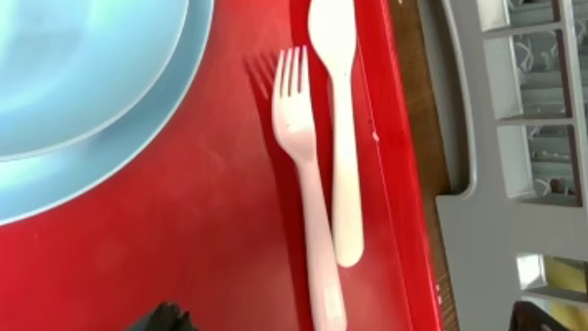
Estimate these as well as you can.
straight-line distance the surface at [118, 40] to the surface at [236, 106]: 0.06 m.
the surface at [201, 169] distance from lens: 0.24 m.
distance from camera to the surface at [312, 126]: 0.27 m.
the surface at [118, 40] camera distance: 0.21 m.
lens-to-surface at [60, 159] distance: 0.20 m.
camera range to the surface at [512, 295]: 0.34 m.
